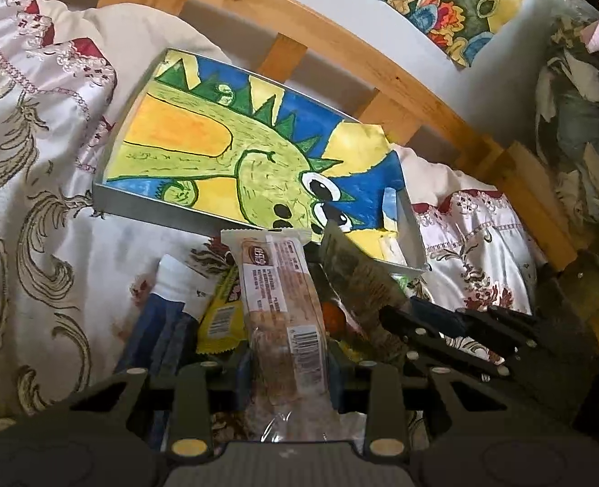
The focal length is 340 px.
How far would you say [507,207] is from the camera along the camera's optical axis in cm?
53.1

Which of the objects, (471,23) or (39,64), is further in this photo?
(471,23)

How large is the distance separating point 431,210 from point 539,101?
1.358 ft

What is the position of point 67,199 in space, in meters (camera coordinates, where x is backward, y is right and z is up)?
(-0.232, -0.193, 0.040)

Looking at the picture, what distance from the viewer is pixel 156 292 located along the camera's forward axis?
0.208 metres

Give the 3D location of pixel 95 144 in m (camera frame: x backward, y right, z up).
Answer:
(-0.273, -0.196, 0.100)

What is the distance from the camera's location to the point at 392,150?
489 millimetres

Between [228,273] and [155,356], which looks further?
[228,273]

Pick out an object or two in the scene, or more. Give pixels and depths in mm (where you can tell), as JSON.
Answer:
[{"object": "silver pouch", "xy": [355, 271]}, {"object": "clear-wrapped pastry pack", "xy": [282, 312]}, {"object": "wooden headboard", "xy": [332, 40], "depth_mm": 434}]

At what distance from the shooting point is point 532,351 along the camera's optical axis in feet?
0.531

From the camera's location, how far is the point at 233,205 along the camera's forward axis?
32.5cm

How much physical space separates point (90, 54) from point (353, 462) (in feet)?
1.215

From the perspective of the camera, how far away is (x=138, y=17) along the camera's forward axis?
317 mm

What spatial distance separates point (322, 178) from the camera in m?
0.421

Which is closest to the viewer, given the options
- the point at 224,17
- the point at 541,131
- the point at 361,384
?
the point at 361,384

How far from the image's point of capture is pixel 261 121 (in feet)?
1.374

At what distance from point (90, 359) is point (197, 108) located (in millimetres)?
311

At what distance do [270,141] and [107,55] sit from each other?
0.226m
